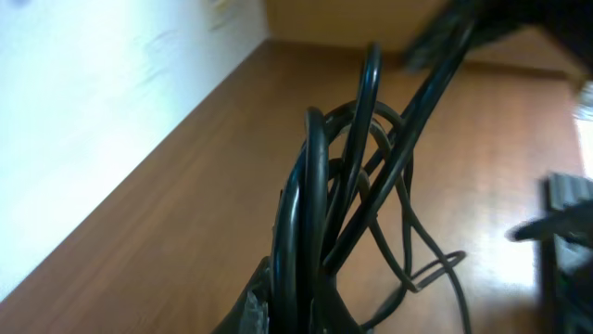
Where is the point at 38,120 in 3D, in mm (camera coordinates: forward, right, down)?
(460, -400, -73)

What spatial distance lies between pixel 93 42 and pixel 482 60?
85.7 cm

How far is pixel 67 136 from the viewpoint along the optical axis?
50.3 centimetres

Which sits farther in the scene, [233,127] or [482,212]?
[233,127]

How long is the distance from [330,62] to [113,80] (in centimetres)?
53.3

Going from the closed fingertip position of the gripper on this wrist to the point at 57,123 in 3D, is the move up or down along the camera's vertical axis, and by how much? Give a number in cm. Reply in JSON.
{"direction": "up", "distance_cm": 10.5}

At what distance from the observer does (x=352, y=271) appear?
17.51 inches

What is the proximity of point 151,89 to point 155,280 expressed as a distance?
38.7 cm

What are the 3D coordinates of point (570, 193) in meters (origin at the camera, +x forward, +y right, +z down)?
(0.465, 0.426, 0.040)

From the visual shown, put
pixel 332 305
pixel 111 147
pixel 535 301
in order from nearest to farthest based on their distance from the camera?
pixel 332 305 → pixel 535 301 → pixel 111 147

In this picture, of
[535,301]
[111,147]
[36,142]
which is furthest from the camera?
[111,147]

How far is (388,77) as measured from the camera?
755 millimetres

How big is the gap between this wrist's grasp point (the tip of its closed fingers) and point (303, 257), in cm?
2.1

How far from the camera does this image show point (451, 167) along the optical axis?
0.548 metres

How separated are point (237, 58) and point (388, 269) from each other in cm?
70.0

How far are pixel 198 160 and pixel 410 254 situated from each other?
17.65 inches

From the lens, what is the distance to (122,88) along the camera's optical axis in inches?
22.53

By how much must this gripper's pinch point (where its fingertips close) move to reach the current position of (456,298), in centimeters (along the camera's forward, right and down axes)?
(30.8, 21.6, 14.3)

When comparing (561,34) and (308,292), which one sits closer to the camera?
(308,292)

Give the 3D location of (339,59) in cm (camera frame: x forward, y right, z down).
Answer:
(84.0, 11.8, -30.1)

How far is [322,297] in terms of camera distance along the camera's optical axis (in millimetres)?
68

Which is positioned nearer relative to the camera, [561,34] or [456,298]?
[561,34]

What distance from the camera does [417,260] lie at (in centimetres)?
44.3

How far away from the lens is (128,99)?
1.930 feet

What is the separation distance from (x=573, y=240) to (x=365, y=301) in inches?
11.65

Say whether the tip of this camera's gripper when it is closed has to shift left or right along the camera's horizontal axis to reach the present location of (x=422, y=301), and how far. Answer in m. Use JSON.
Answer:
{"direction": "right", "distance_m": 0.170}

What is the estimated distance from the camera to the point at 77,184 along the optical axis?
1.768 ft
